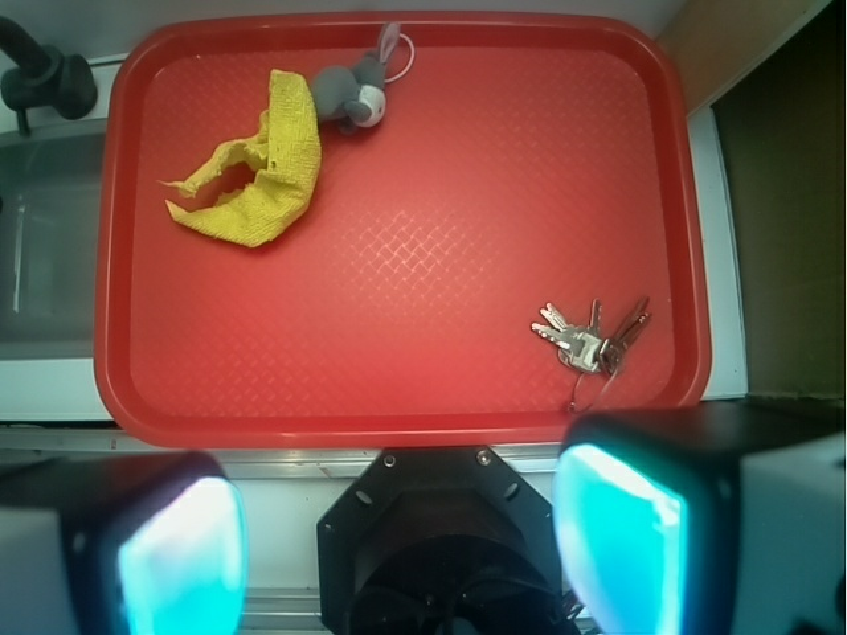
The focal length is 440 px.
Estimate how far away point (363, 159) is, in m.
0.306
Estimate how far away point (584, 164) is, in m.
0.307
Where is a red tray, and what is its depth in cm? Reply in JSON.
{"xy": [397, 412], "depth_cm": 29.0}
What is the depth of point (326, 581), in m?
0.259
